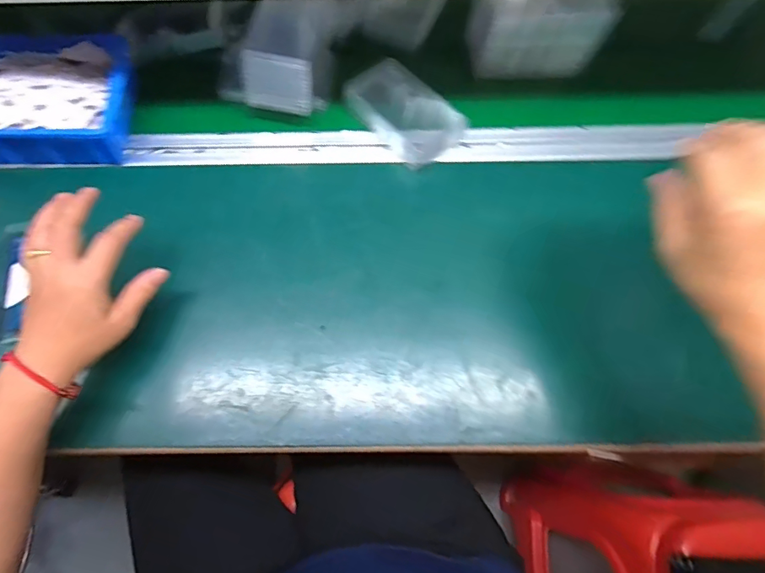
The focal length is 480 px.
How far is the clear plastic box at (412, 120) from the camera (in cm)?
53.9
